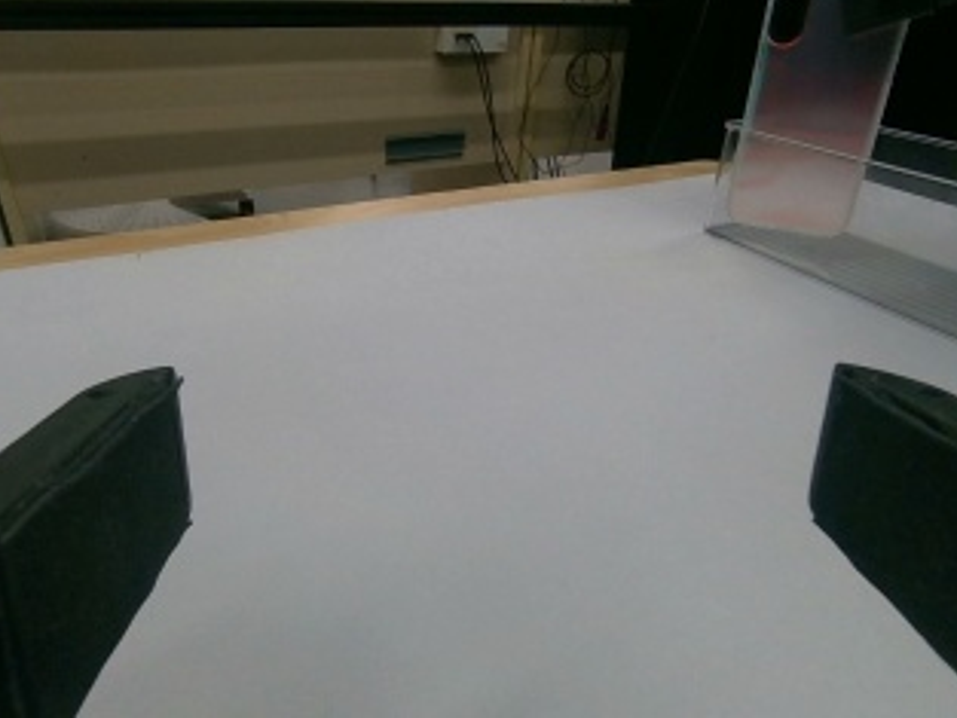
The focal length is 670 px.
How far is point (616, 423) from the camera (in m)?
0.26
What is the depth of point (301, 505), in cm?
21.7
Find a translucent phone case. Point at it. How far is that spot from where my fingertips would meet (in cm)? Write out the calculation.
Where the fingertips would meet: at (482, 395), depth: about 11.4 cm
Translucent phone case: at (823, 68), depth: about 38.6 cm
Forward = object depth - fingertip depth = 38.6 - 11.4 = 27.2 cm
Right of the fingertips: about 22.4 cm
Down from the fingertips: about -17.4 cm
Distance = sqrt(forward^2 + right^2 + down^2) = sqrt(27.2^2 + 22.4^2 + (-17.4)^2) = 39.3 cm
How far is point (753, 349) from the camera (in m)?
0.32
